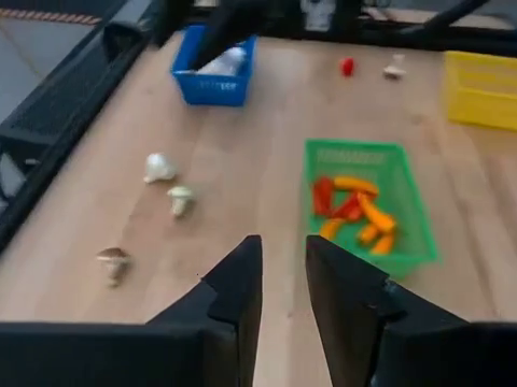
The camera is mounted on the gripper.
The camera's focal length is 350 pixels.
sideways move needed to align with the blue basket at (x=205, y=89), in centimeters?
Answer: 8.0 to the left
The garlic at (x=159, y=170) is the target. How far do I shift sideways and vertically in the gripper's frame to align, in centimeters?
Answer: 12.0 to the left, 5.5 down
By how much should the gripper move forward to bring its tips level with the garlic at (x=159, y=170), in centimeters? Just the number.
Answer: 29.8
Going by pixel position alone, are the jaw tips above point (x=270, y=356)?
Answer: yes
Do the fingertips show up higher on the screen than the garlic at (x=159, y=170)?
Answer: no
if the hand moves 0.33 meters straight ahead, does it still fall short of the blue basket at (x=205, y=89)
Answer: yes
